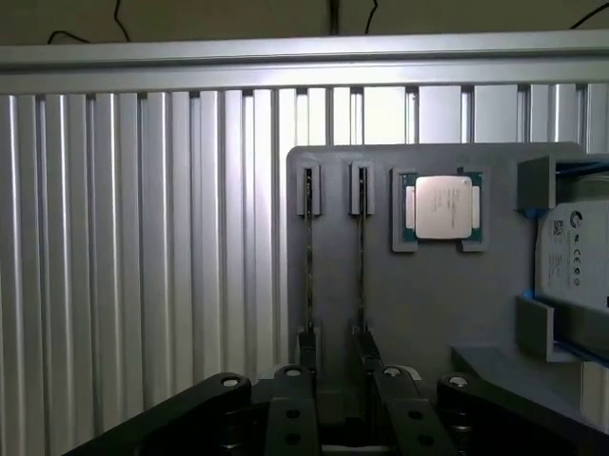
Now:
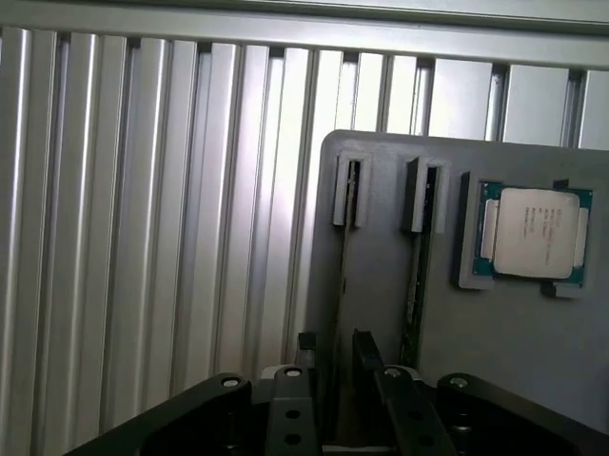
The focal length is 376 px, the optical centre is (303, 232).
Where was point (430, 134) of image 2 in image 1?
[365, 142]
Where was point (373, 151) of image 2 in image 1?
[320, 160]
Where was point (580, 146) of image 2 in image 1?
[475, 141]
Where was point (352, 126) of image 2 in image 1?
[308, 143]
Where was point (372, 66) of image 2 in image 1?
[318, 96]
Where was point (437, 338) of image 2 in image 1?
[384, 291]
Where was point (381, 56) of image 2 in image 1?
[324, 89]
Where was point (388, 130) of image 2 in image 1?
[334, 143]
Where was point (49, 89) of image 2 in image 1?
[82, 138]
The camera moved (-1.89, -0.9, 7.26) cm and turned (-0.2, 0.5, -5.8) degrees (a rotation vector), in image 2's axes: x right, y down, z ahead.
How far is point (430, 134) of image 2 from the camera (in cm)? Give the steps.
In image 1: (365, 142)
Lens distortion: small
With the camera's turn undone = (365, 142) rotated by (0.2, -0.5, 5.8) degrees = (371, 147)
Disparity in x = 371 − 430 = -59 px
Pixels from centre = 371 − 303 = 68 px
Depth = (focal length × move right − pixels from centre × move ahead) ÷ disparity = (376 × (-1.89) − 68 × 7.26) ÷ (-59) = (-710.64 − 493.68) ÷ (-59) = -1204.32 ÷ (-59) = 20.4 cm
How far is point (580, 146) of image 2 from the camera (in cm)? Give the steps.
In image 1: (475, 141)
Lens distortion: small
With the camera's turn undone = (475, 141) rotated by (0.2, -0.5, 5.8) degrees = (480, 158)
Disparity in x = 480 − 580 = -100 px
Pixels from centre = 480 − 303 = 177 px
Depth = (focal length × move right − pixels from centre × move ahead) ÷ disparity = (376 × (-1.89) − 177 × 7.26) ÷ (-100) = (-710.64 − 1285.02) ÷ (-100) = -1995.66 ÷ (-100) = 20.0 cm
